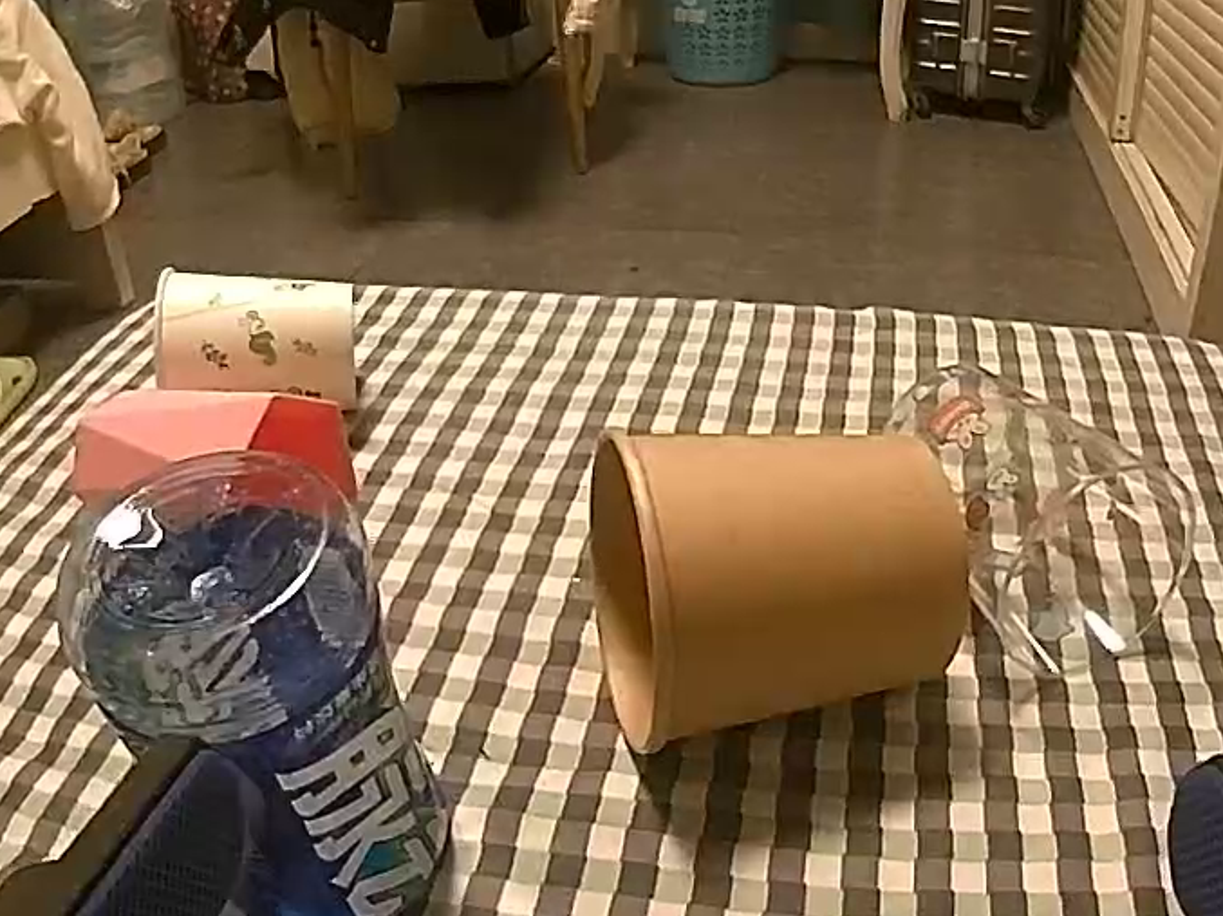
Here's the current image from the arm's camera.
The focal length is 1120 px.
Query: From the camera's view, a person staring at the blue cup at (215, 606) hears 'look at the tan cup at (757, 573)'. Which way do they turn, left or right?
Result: right
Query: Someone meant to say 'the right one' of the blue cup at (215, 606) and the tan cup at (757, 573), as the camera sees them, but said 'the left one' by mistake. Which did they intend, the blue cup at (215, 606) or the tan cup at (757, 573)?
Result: the tan cup
